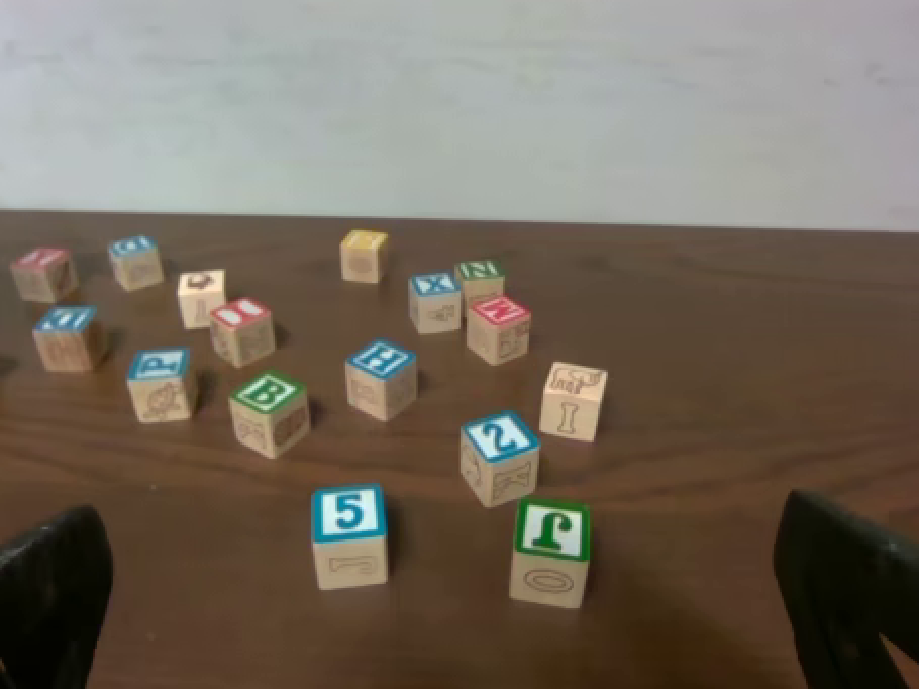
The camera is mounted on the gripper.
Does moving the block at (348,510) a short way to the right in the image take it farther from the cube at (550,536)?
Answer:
No.
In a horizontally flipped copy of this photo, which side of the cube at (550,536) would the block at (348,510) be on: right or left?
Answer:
Right.
